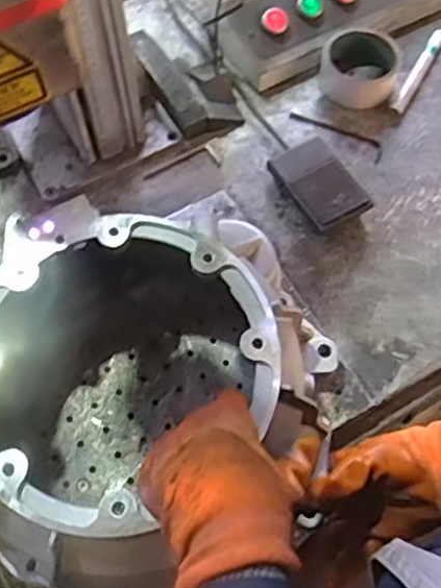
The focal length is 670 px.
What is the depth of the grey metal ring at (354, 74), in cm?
77.6
